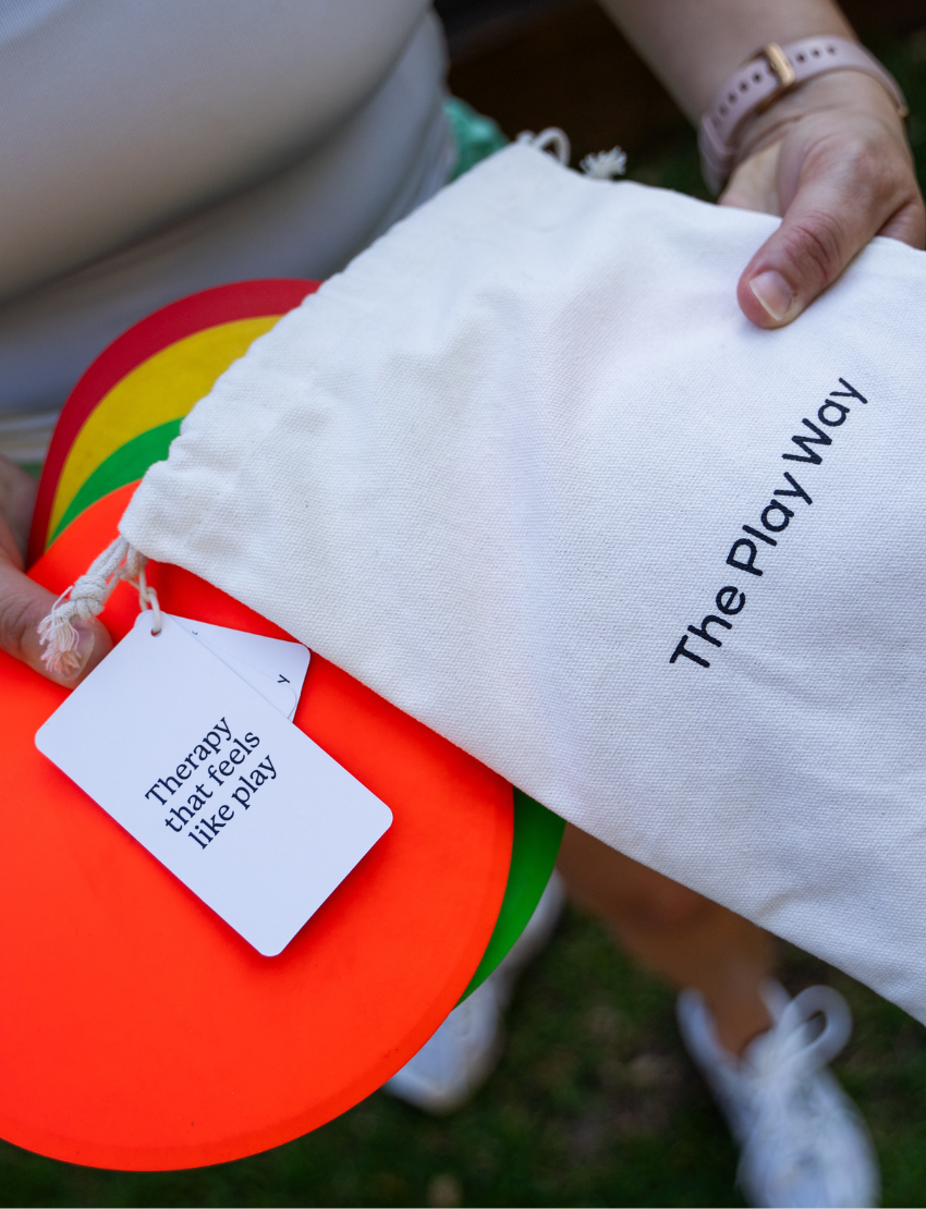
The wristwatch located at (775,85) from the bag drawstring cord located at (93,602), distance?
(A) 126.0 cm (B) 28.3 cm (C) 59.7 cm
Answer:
(B) 28.3 cm
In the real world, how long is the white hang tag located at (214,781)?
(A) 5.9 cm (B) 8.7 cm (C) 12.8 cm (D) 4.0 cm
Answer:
(B) 8.7 cm
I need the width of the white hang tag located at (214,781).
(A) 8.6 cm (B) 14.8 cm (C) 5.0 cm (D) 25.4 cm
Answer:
(C) 5.0 cm
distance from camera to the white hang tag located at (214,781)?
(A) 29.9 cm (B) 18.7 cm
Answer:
(A) 29.9 cm
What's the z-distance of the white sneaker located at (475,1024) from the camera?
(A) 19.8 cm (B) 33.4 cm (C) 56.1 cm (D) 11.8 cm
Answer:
(C) 56.1 cm
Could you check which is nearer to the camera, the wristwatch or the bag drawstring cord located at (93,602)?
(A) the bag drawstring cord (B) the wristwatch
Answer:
(A) the bag drawstring cord
